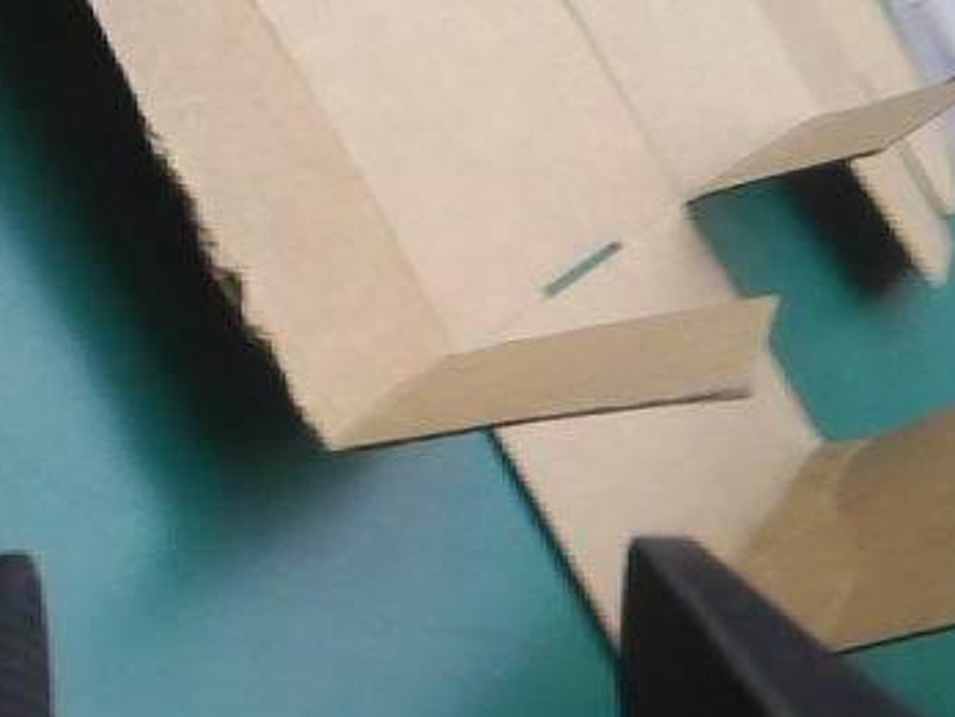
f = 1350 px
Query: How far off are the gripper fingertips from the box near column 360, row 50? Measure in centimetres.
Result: 26.9
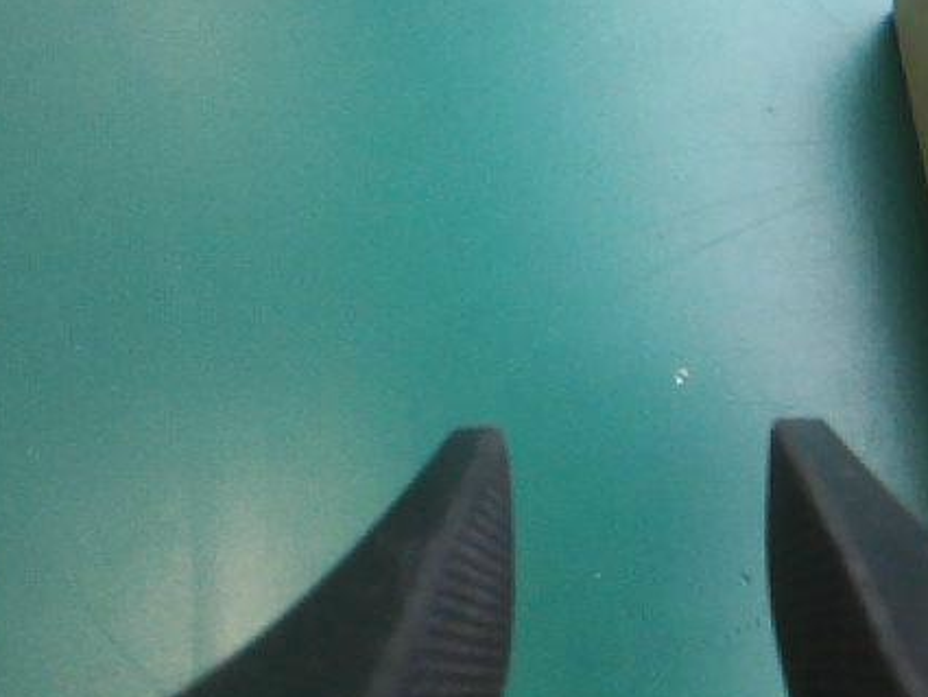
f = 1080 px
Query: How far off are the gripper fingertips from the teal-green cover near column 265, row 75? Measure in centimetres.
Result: 27.6
